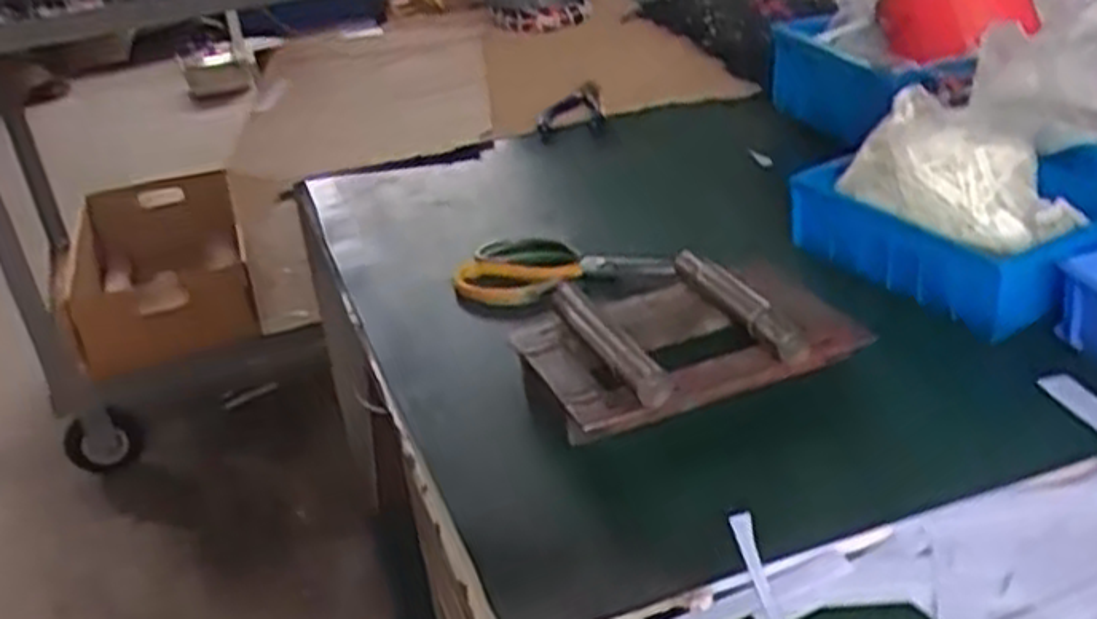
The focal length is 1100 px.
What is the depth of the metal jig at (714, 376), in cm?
70.1
